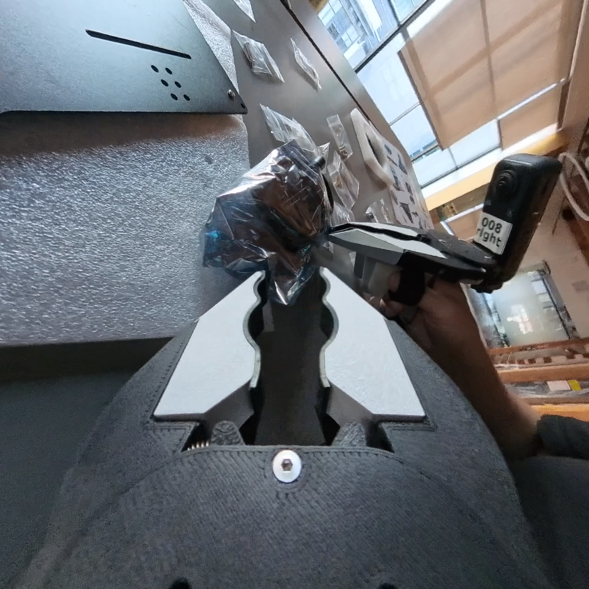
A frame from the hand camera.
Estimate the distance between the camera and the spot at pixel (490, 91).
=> ~147.6 in
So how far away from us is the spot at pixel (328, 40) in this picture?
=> ~20.8 in
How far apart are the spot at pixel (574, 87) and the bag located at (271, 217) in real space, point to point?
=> ~248.4 in
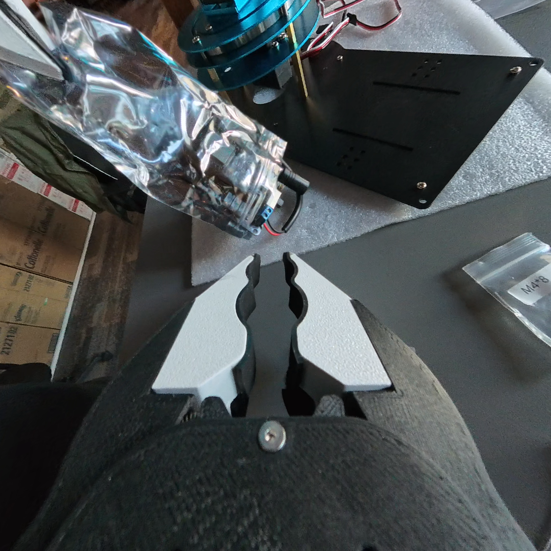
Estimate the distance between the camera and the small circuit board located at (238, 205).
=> ~5.6 in
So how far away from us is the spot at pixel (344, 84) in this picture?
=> ~8.2 in
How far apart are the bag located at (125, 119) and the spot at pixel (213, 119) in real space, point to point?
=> ~1.7 in
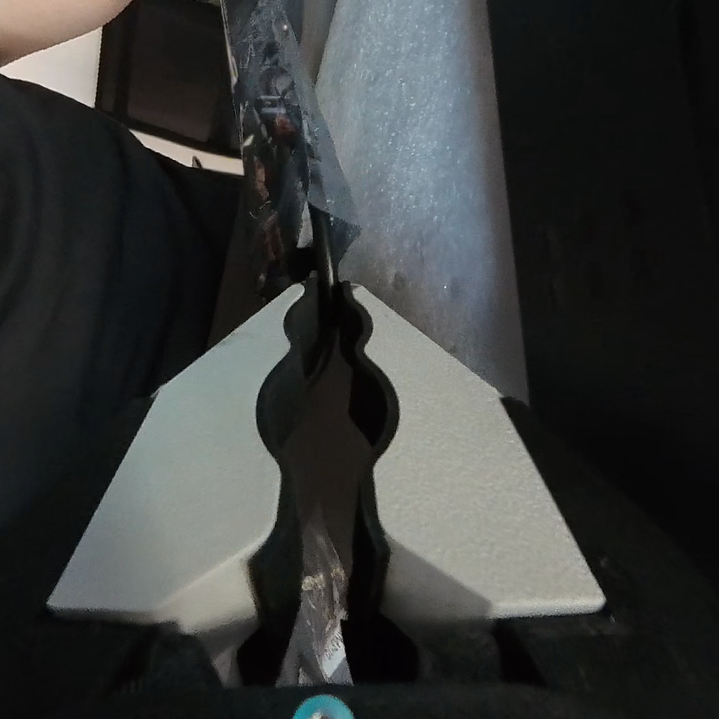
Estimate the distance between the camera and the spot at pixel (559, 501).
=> ~3.1 in
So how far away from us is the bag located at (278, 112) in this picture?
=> ~6.1 in
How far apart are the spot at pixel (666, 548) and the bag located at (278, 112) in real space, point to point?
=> ~5.4 in
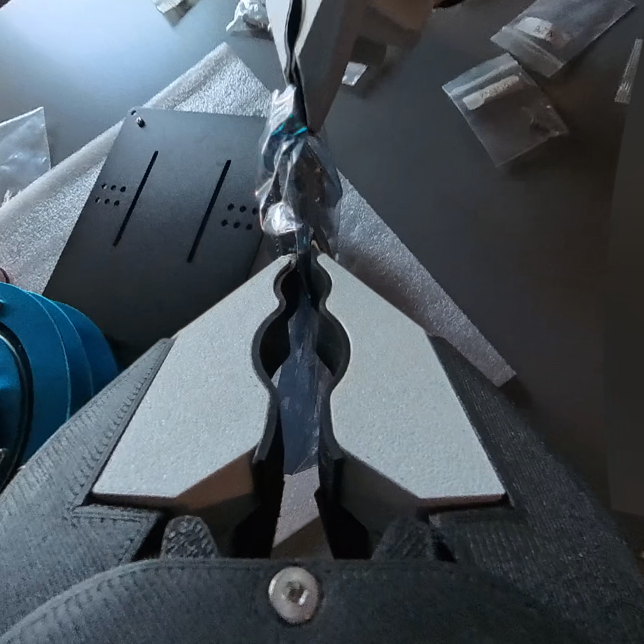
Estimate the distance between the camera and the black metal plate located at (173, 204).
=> ~9.9 in
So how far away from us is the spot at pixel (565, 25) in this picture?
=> ~9.1 in
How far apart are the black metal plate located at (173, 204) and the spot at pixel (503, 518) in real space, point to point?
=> ~9.5 in
